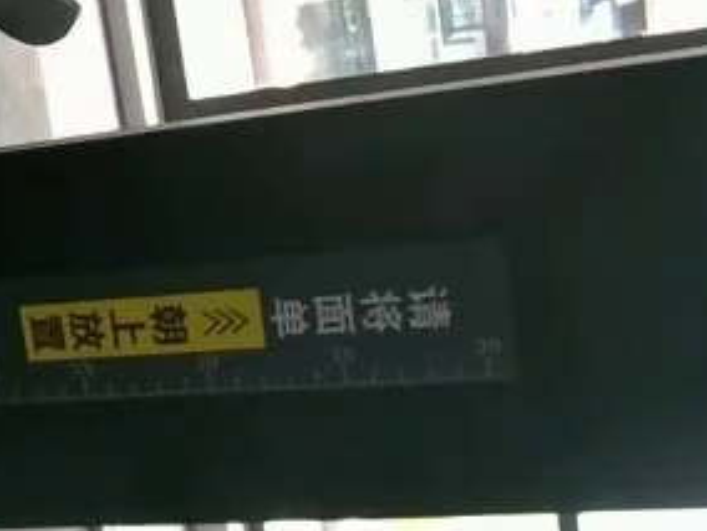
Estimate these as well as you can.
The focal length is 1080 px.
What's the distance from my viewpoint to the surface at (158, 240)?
Looks like 13.4 in.
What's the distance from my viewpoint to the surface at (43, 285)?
Looks like 13.8 in.
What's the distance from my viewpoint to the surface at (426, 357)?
Looks like 13.1 in.
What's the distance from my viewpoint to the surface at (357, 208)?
Looks like 12.8 in.
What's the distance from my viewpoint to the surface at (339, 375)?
Looks like 13.3 in.
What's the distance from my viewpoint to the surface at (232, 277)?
Looks like 13.3 in.
